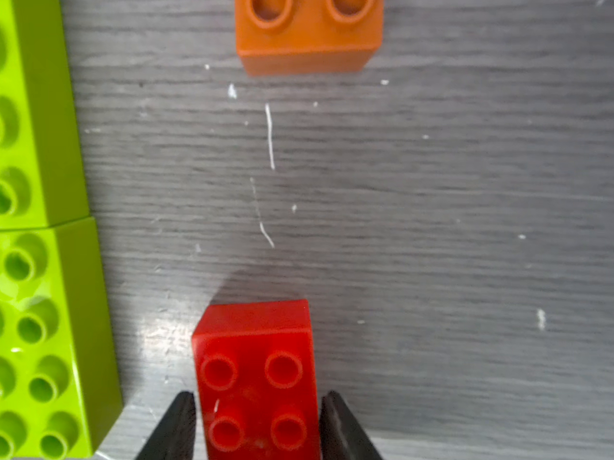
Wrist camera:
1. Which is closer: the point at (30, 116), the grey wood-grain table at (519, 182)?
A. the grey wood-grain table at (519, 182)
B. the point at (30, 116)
B
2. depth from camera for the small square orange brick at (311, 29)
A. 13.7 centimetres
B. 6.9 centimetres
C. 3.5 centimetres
B
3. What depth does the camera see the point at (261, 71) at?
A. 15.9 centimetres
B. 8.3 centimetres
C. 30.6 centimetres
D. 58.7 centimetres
B
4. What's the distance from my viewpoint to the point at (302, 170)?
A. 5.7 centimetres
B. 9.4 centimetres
B
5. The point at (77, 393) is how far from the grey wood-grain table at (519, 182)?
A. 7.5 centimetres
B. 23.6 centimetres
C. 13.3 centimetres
C
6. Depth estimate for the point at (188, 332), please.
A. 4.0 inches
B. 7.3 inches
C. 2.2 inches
A
